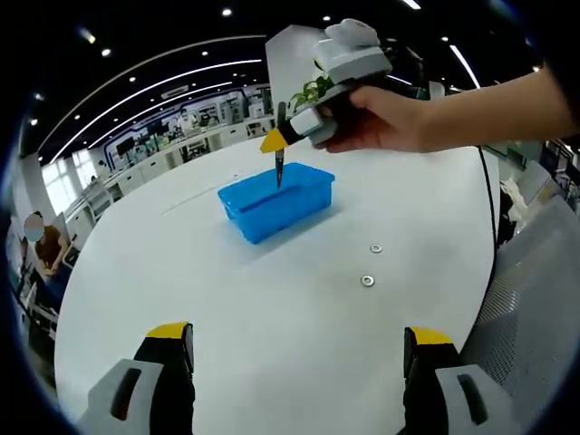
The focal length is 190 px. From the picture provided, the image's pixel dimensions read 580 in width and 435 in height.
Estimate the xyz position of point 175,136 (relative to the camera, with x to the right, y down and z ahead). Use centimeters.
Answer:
(-322.3, -250.1, 366.9)

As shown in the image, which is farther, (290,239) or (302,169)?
(302,169)

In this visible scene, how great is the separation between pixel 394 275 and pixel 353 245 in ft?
0.225

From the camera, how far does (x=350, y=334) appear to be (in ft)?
0.511

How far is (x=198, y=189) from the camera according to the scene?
1.542 feet

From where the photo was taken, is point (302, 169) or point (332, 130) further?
point (302, 169)

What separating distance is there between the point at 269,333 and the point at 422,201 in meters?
0.343

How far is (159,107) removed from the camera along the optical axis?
2.989 metres

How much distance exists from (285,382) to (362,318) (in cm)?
9.4

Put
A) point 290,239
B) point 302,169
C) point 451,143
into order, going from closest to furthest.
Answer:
point 451,143, point 290,239, point 302,169

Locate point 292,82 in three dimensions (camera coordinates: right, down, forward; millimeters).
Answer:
(-133, -2372, 2301)

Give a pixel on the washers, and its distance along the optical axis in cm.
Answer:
(366, 280), 20.1 cm

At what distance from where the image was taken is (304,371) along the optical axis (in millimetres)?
134

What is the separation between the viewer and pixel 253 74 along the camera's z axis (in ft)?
11.614

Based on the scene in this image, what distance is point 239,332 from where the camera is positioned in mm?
167

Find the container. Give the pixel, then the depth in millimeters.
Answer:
(272, 204), 249 millimeters

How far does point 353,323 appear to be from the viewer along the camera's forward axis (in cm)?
16.5

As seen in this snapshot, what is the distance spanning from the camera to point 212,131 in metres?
2.102

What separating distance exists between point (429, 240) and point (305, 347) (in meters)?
0.220
